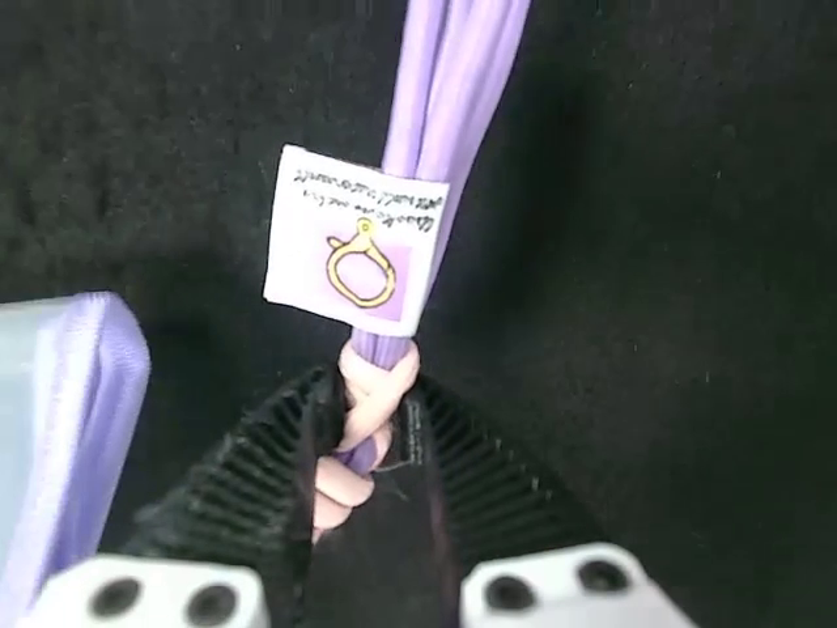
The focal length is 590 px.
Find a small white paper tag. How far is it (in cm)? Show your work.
Position in the image: (353, 228)
Opposite edges: (271, 223), (431, 263)
Apparent span = sqrt((431 - 271)^2 + (263 - 223)^2) = 165 px
Physical span ≈ 3.0 cm
Distance from the camera = focal length * physical span / apparent span = 590 * 3.0 / 165 = 10.7 cm
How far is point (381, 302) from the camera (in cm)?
11.0
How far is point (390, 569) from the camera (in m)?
0.203
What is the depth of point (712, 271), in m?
0.169
